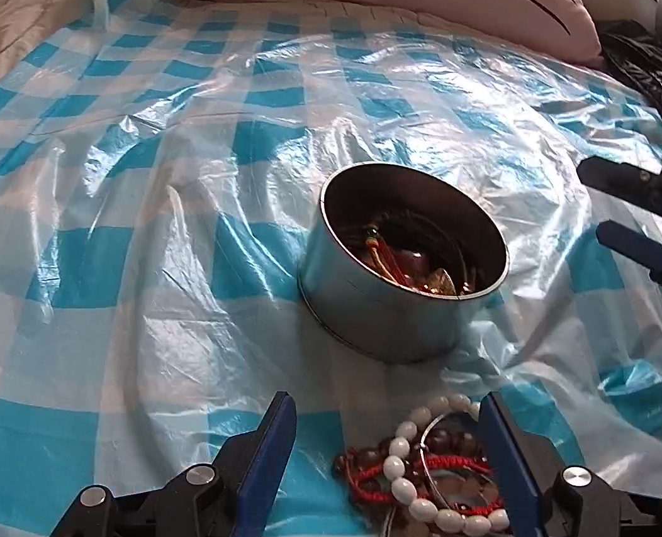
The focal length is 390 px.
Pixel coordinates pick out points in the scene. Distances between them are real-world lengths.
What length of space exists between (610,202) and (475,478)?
0.28m

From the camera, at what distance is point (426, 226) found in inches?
8.79

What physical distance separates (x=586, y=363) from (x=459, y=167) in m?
0.18

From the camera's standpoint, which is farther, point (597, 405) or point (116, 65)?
point (116, 65)

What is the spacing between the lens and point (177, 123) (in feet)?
0.91

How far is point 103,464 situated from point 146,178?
7.00 inches

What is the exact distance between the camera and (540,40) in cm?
68.7

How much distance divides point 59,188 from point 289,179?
0.16 metres

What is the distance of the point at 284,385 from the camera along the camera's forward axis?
0.16 m

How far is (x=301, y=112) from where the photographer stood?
319 mm

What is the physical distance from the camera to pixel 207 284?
181 millimetres

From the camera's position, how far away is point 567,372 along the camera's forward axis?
18.6 cm

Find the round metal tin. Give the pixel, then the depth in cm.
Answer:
(404, 264), 20.5 cm

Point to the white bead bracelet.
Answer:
(420, 481)

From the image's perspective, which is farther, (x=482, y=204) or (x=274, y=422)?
(x=482, y=204)

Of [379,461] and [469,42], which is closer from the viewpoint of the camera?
[379,461]

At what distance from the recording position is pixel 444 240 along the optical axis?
0.717ft

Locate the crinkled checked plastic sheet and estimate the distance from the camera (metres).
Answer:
(136, 245), 0.196 metres

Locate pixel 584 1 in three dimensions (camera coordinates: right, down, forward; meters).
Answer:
(0.731, -0.865, 0.796)

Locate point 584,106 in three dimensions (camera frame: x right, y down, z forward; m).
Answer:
(0.428, -0.298, 0.529)
